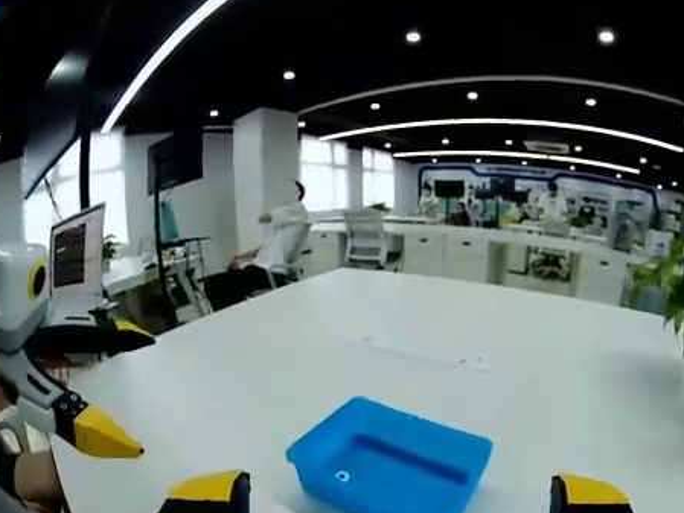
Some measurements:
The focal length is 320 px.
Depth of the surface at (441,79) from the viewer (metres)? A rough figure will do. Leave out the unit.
3.3
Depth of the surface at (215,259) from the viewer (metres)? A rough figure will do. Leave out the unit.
4.5
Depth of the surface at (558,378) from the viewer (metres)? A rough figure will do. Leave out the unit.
0.4
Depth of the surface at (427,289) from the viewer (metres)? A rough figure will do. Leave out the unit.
0.9
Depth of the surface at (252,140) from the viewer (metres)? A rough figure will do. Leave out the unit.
3.9
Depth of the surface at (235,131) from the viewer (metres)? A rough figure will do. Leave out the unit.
4.1
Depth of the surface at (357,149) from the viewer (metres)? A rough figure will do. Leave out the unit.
6.0
